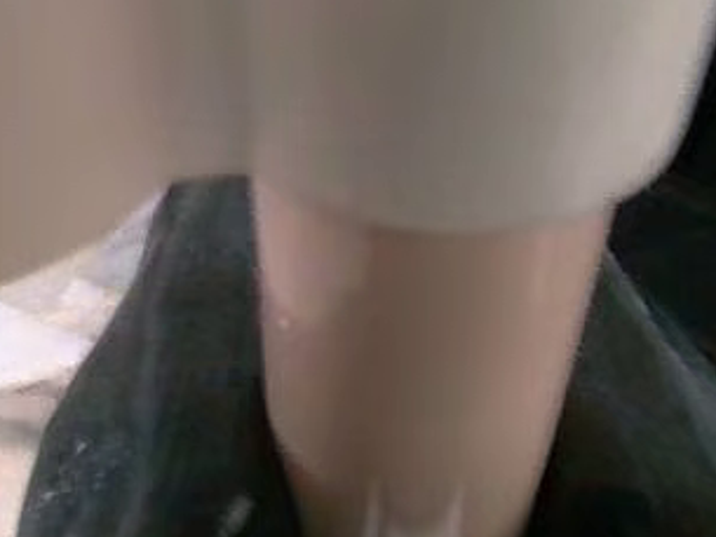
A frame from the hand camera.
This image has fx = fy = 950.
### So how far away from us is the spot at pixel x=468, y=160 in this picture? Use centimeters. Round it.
About 6 centimeters.

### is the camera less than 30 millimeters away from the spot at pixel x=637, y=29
No.

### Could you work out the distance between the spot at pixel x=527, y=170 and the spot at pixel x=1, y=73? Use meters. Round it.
About 0.04 meters.

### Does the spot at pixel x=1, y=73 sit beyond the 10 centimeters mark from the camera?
No.

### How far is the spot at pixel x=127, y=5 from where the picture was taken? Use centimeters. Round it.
About 6 centimeters.

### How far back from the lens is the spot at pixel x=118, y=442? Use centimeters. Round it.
About 6 centimeters.

